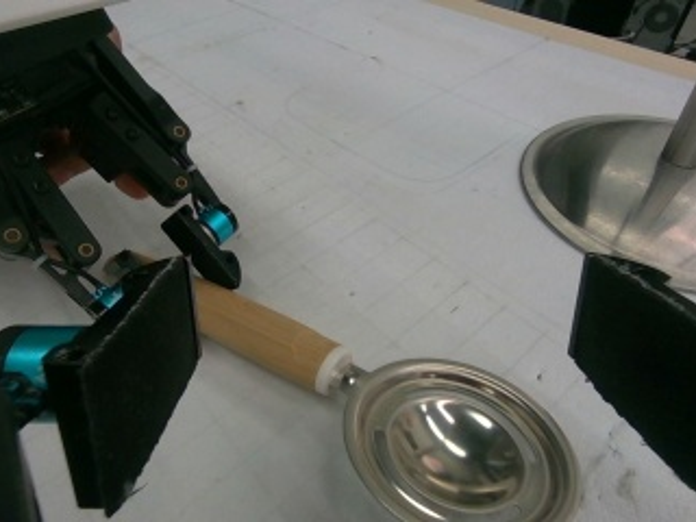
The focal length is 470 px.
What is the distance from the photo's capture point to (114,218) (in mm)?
251

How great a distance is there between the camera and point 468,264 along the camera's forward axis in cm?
22.0

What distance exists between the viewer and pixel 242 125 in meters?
0.31

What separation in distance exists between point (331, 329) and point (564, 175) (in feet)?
0.52

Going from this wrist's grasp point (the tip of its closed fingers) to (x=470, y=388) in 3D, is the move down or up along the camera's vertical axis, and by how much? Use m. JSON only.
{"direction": "down", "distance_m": 0.036}

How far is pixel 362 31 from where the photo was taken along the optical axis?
0.42 metres

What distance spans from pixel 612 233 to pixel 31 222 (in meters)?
0.24

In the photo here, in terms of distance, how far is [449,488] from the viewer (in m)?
0.14

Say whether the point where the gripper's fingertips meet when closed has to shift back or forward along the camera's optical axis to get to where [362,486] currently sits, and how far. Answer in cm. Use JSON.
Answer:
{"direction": "forward", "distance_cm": 4.1}

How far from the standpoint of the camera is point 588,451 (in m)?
0.16

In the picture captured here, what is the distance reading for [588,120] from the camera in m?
0.30

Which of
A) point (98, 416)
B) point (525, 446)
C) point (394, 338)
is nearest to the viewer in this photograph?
point (98, 416)

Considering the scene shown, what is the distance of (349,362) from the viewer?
0.17 m

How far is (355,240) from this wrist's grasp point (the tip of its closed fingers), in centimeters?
12.3

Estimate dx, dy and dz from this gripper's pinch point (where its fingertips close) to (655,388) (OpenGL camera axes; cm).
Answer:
(4.4, -1.4, 3.6)

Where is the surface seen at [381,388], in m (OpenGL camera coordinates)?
(0.011, -0.043, -0.161)

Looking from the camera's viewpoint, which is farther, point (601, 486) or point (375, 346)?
point (375, 346)

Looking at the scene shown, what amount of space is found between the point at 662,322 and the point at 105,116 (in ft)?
0.62

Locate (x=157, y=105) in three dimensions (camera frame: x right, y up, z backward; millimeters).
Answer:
(-79, 64, -192)

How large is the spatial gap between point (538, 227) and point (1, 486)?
0.768ft

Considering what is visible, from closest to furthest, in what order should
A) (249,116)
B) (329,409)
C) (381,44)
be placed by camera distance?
1. (329,409)
2. (249,116)
3. (381,44)

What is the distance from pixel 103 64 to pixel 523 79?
28.1 centimetres

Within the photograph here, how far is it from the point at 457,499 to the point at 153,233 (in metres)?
0.19

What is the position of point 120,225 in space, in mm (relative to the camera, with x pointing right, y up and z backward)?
(-121, 19, -247)

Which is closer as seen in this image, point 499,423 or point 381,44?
point 499,423

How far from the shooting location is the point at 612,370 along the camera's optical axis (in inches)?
3.45

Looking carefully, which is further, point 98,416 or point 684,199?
point 684,199
